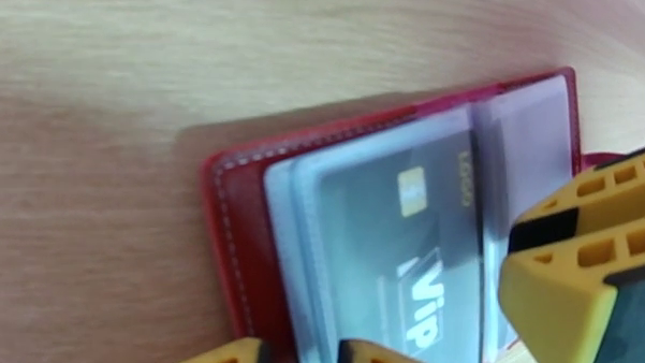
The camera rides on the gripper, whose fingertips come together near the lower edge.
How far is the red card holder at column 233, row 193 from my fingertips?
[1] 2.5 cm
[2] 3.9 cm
2
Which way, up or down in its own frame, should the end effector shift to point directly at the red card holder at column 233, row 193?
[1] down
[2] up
2
